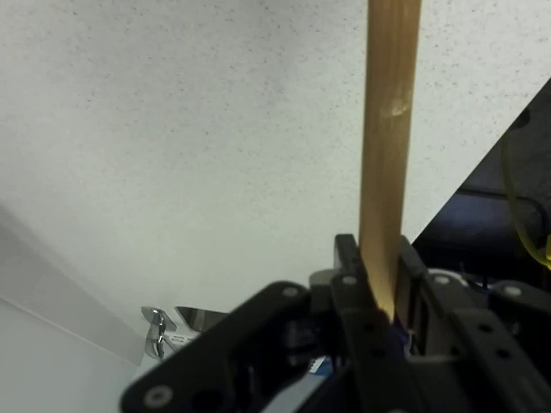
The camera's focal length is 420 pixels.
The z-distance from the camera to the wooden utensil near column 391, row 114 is 122 mm.
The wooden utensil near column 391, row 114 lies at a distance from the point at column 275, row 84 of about 207 mm.
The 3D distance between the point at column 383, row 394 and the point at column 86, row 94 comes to 362 mm.
